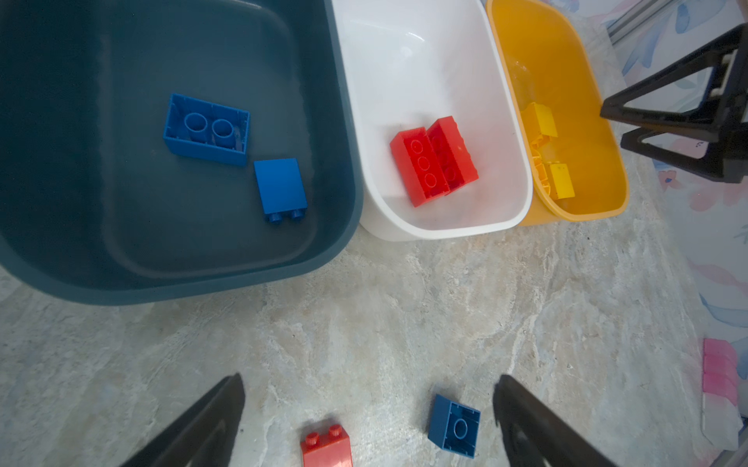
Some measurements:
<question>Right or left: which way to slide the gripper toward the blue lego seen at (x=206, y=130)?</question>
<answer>Horizontally, the blue lego seen at (x=206, y=130) is offset from the gripper to the left.</answer>
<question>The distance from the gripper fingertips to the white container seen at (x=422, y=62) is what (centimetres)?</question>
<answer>Measured at the fingertips, my distance to the white container seen at (x=422, y=62) is 31.9 cm.</answer>
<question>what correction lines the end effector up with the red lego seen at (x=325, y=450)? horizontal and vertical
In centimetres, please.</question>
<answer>Pointing the fingers straight at the red lego seen at (x=325, y=450) calls for a shift of 2.7 cm to the left and 10.6 cm down.</answer>
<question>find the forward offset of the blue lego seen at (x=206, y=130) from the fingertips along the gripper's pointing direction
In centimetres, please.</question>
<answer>The along-axis distance from the fingertips to the blue lego seen at (x=206, y=130) works out to 13.0 cm.</answer>
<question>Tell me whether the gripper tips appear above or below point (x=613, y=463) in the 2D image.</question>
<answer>In the 2D image, the gripper tips are above point (x=613, y=463).</answer>
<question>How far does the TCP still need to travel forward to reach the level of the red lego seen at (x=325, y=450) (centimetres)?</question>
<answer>Measured along the approach axis, the fingertips are short of the red lego seen at (x=325, y=450) by 3.5 cm.</answer>
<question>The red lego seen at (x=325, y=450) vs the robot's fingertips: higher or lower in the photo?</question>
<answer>In the photo, the red lego seen at (x=325, y=450) appears lower than the robot's fingertips.</answer>
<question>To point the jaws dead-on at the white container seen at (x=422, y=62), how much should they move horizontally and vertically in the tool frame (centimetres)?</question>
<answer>The sideways and vertical offset from the gripper's axis to the white container seen at (x=422, y=62) is 6.6 cm to the right and 12.2 cm up.</answer>
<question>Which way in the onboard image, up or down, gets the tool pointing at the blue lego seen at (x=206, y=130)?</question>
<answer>In my own camera frame, to point at the blue lego seen at (x=206, y=130) I have to go up.</answer>
